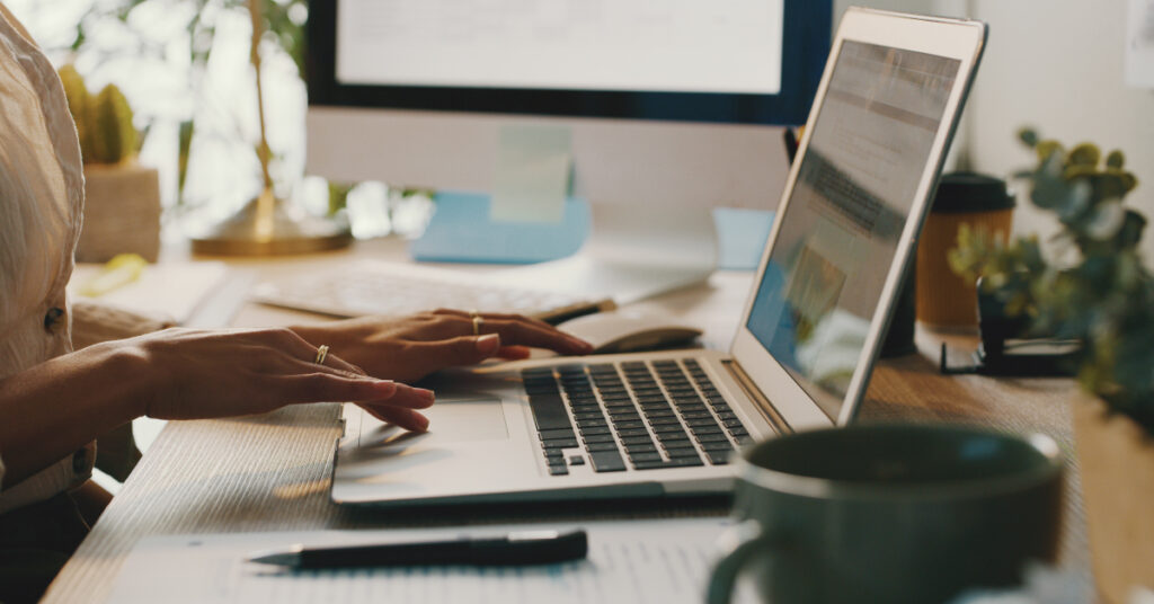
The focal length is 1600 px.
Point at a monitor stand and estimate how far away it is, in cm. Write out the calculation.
Position in the image: (629, 252)
Endpoints: (495, 281), (715, 234)
Size in the image = sqrt((715 - 495)^2 + (281 - 234)^2) = 225 px
Real size ≈ 17.3 cm
Depth = focal length * real size / size in the image = 1600 * 17.3 / 225 = 123.0 cm
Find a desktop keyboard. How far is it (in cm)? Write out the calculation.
Position in the image: (415, 292)
Endpoints: (255, 289), (609, 303)
Size in the image = sqrt((609 - 255)^2 + (303 - 289)^2) = 354 px
Real size ≈ 24.2 cm
Depth = focal length * real size / size in the image = 1600 * 24.2 / 354 = 109.4 cm
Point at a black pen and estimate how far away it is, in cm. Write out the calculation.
Position in the image: (440, 551)
Endpoints: (248, 560), (587, 547)
Size in the image = sqrt((587 - 248)^2 + (560 - 547)^2) = 339 px
Real size ≈ 14.3 cm
Depth = focal length * real size / size in the image = 1600 * 14.3 / 339 = 67.5 cm
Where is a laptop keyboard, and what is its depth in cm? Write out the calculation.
Position in the image: (630, 415)
Endpoints: (531, 408), (748, 431)
Size in the image = sqrt((748 - 531)^2 + (431 - 408)^2) = 218 px
Real size ≈ 11.0 cm
Depth = focal length * real size / size in the image = 1600 * 11.0 / 218 = 80.7 cm
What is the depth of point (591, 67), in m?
1.134
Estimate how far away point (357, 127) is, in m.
1.224
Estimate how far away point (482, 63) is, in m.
1.167
